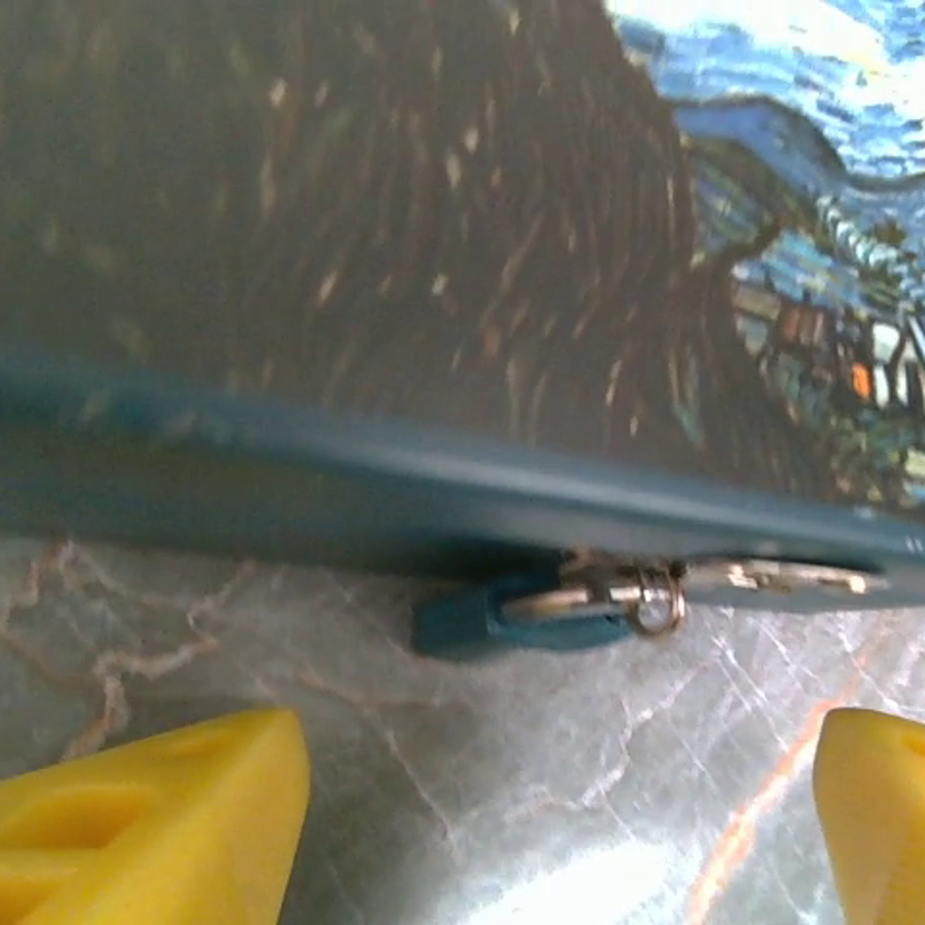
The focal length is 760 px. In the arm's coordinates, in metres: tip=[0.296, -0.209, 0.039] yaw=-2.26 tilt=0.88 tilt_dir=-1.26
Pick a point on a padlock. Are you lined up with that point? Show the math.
Padlock: pixel (490, 619)
Going straight down, the gripper lands at: (460, 729)
Gap right in the image ≈ -0.008 m (measured in the arm's xy plane; from this camera angle, the point appears right of the landing spot)
Gap up in the image ≈ 0.015 m
Image right, in the arm's axes = (cos(yaw), sin(yaw)) = (cos(-2.26), sin(-2.26)) = (-0.636, -0.772)
Image up, in the arm's axes = (-sin(yaw), cos(yaw)) = (0.772, -0.636)
Move = gap right × image right + gap up × image up = -0.008 × (-0.636, -0.772) + 0.015 × (0.772, -0.636) = (0.017, -0.003) m
Target = tip + move = (0.296, -0.209) + (0.017, -0.003) = (0.313, -0.212) m
Distance to move = √(0.017² + (-0.003)²) = 0.017 m
Lined up (within 0.02 m)? 0.017 < 0.02, so yes
